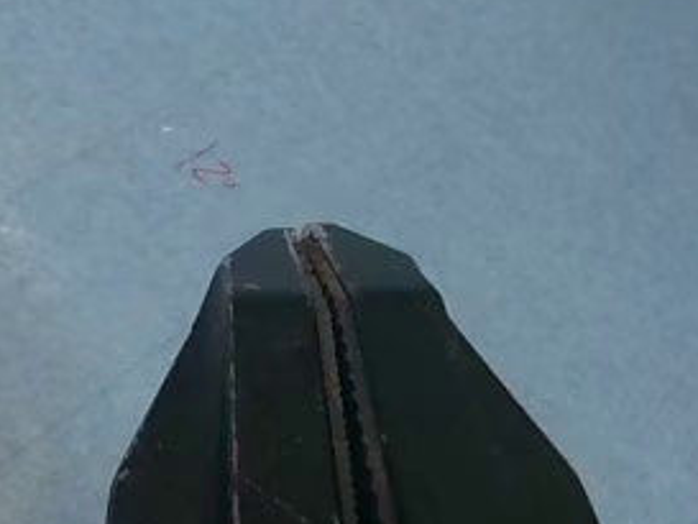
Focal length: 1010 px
Q: Roughly how far is point (144, 443) from point (44, 338) in the actual scene? Give it in millimeters. No need to be exact.
A: 134
Q: how far point (515, 164) from point (14, 323)
Give it in millimeters. No need to be exact.
A: 148
Q: I'd like the distance from the camera to point (14, 323). Give it in millimeters. No need to be exact.
A: 196
Q: Where along the depth axis is point (515, 164), counting from the camera? Give it in millimeters. No need to be exact.
A: 286
Q: Give the depth of point (44, 338) relative to the camera. Give it in millimeters. No need to be exact.
A: 197
Q: How much distance separates the camera from point (351, 346)? Give it in millimeters. No need to be exact.
A: 76
